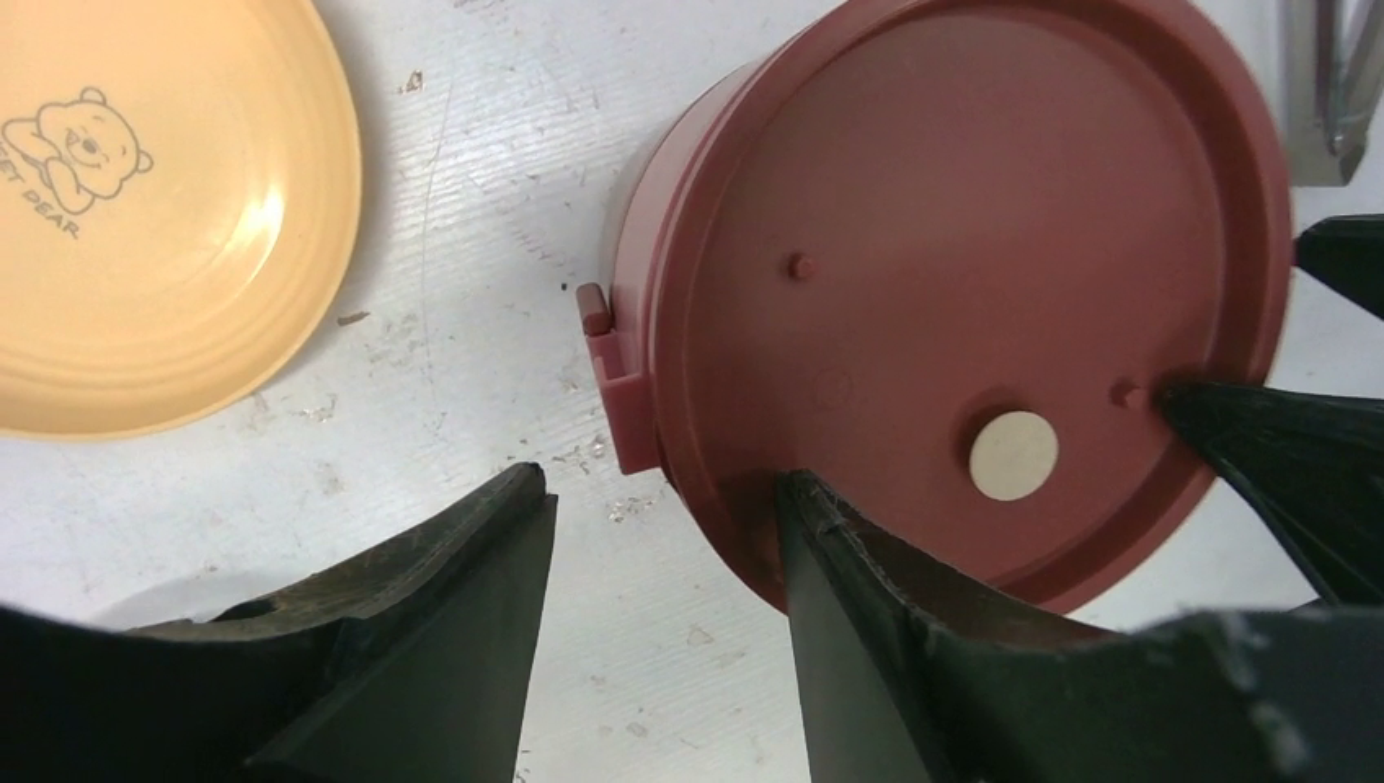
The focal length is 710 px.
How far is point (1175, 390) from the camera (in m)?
0.162
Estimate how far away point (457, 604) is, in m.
0.090
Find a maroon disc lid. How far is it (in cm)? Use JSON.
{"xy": [983, 235], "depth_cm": 14.7}
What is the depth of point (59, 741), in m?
0.039
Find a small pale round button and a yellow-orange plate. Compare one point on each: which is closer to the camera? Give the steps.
Small pale round button: at (1015, 441), depth ≈ 15.3 cm
Yellow-orange plate: at (180, 137), depth ≈ 24.7 cm
Compare the depths: 15.3 < 24.7
Closer: small pale round button
